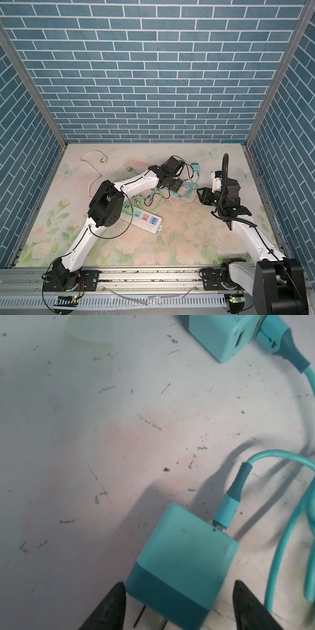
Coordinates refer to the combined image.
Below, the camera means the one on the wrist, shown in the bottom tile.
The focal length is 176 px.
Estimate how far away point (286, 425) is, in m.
0.115
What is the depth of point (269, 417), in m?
0.115
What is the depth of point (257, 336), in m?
0.113
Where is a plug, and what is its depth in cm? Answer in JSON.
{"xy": [179, 560], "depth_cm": 8.5}
